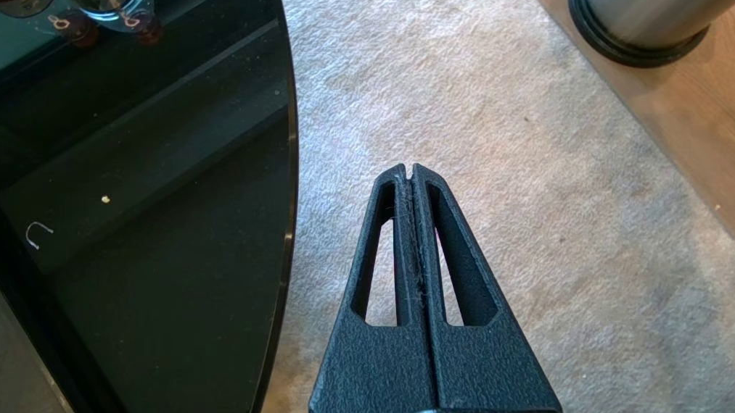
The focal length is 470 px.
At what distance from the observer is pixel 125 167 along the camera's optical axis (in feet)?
0.838

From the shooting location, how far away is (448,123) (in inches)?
28.57

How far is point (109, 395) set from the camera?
0.773ft

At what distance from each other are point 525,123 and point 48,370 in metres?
0.670

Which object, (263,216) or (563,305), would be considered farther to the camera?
(563,305)

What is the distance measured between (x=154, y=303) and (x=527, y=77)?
667 millimetres

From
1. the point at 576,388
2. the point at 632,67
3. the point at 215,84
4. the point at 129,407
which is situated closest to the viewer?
the point at 129,407

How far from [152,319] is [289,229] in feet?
0.271

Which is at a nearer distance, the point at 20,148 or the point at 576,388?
the point at 20,148

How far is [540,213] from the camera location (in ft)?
2.306

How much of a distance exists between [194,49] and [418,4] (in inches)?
22.78

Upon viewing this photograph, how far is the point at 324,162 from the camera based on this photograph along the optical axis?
711 mm

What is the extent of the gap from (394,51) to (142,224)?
0.581 metres

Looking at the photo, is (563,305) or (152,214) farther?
(563,305)

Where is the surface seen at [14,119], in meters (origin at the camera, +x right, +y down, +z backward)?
(-0.197, -0.049, -0.262)

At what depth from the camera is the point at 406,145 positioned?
0.718 metres

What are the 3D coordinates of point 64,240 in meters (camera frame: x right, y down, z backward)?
(-0.161, 0.018, -0.250)

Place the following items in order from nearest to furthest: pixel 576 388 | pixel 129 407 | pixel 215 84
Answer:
pixel 129 407 → pixel 215 84 → pixel 576 388

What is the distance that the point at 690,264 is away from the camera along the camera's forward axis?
0.692 metres

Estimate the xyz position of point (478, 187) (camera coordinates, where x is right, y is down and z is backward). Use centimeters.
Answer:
(16.6, -2.8, -70.9)

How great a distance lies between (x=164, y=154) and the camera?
256 mm

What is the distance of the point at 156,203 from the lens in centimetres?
25.1

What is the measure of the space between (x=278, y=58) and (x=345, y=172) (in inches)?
17.58
